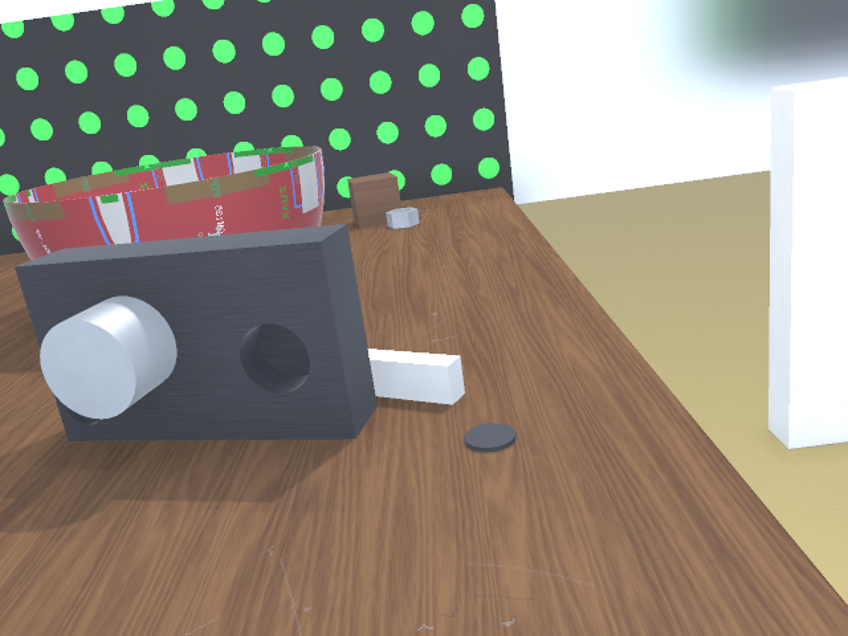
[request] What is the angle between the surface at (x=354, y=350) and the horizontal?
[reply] ~90 degrees
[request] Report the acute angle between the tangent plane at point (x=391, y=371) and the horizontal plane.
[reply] ~90 degrees
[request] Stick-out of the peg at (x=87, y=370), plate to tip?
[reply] ~28 millimetres
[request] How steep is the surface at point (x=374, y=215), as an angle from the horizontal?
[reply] ~90 degrees
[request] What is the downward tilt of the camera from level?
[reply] ~18 degrees
